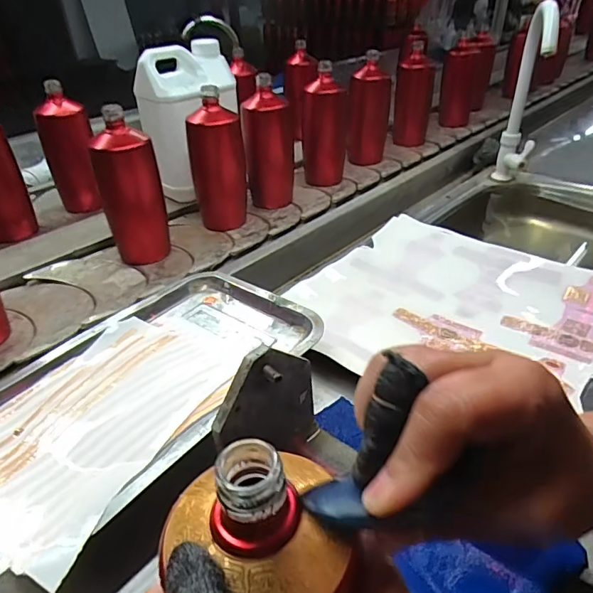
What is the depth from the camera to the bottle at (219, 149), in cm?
73.2
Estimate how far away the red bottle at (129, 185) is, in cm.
65.1
